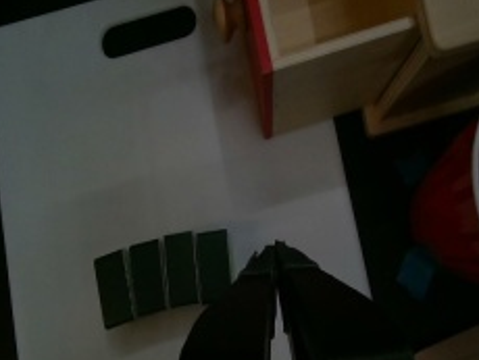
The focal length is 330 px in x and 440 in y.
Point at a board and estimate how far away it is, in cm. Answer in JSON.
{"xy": [117, 142], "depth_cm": 26.7}
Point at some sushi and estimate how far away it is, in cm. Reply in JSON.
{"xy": [163, 281], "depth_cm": 22.2}
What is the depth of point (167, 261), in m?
0.223
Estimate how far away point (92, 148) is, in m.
0.266
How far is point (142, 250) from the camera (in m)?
0.225
